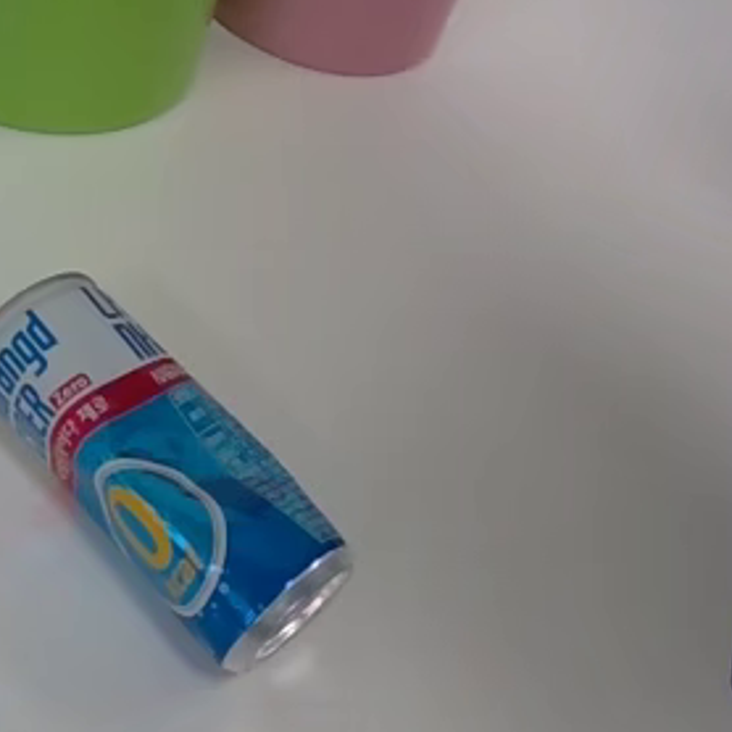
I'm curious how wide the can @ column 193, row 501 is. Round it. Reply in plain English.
Something like 2 inches.
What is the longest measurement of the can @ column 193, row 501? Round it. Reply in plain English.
around 5 inches
